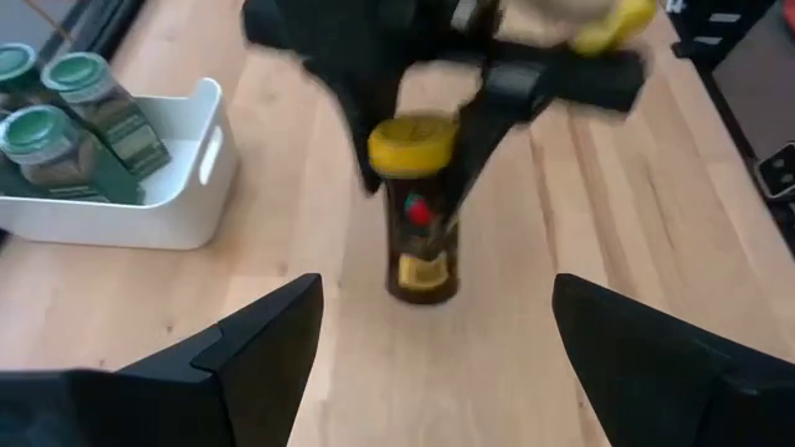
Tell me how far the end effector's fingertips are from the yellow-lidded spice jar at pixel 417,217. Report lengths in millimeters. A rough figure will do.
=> 103
